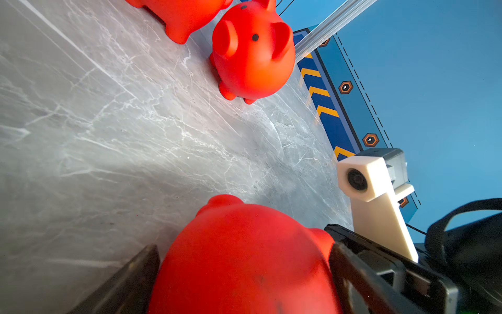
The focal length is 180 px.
What's the along-axis gap between the gripper tips and the pig at (x=185, y=15) (cm)? Leave out the unit.
16.4

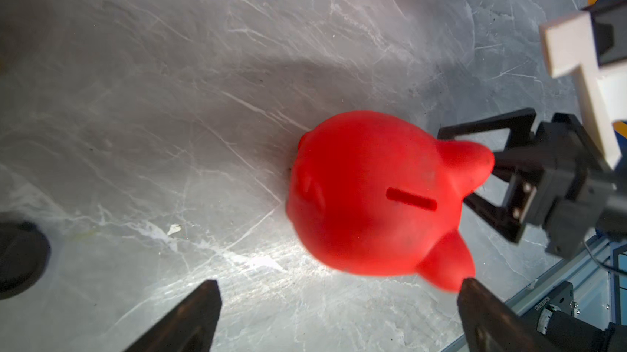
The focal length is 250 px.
What's the along-axis gap between the gripper tips and the red piggy bank at (x=383, y=182) (cm)? Leave out the unit.
4.1

